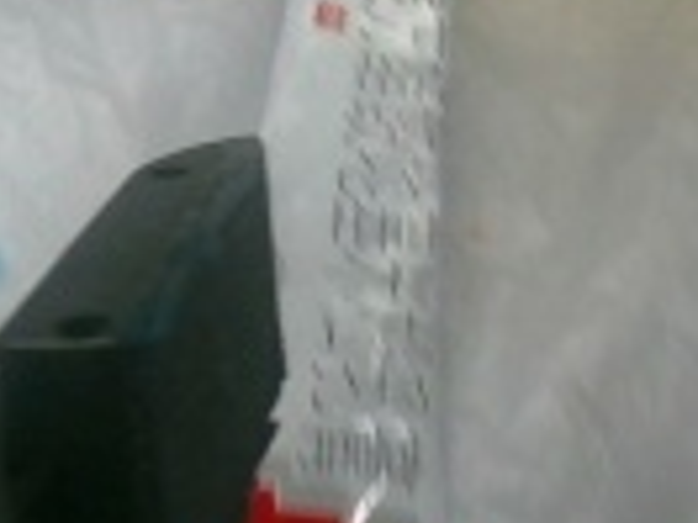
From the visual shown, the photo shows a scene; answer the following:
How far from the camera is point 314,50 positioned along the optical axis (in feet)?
0.46

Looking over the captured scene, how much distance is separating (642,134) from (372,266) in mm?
47

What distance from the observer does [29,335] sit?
0.08 metres

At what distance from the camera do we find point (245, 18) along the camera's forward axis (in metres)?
0.16

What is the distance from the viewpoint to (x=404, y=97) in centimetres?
13.7

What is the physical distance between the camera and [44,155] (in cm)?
14.5

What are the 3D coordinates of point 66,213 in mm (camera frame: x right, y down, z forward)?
(-32, -5, 141)

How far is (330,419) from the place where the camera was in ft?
0.39

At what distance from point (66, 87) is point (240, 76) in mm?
21

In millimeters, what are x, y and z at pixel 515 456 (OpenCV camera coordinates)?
(19, 22, 125)

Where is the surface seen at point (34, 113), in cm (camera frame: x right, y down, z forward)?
(-3.8, -1.8, 14.8)

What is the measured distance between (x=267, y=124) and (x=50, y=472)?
66 mm

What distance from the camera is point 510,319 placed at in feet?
0.44

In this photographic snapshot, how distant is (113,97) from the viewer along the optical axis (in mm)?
150

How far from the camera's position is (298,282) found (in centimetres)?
12.5
